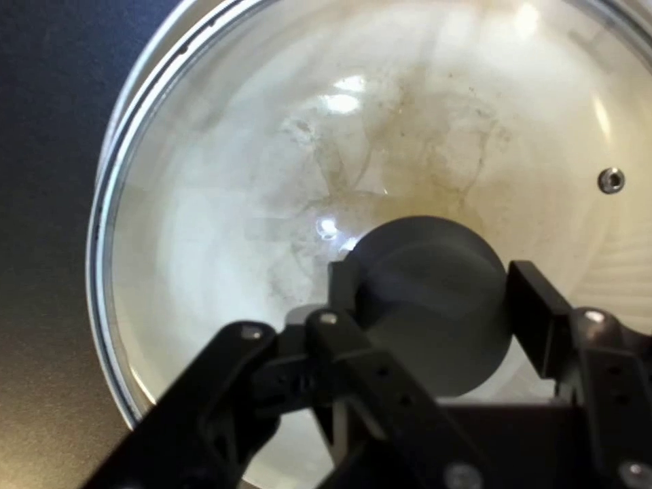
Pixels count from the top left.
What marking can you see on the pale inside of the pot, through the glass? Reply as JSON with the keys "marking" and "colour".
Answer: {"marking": "stains", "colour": "brown"}
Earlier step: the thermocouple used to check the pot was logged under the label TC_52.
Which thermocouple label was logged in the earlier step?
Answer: TC_52
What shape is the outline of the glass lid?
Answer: Round
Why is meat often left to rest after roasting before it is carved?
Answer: Resting helps the meat keep more of its juices when it is cut.
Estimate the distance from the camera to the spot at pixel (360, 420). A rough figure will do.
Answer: 4 inches
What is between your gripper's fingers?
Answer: The lid's black knob
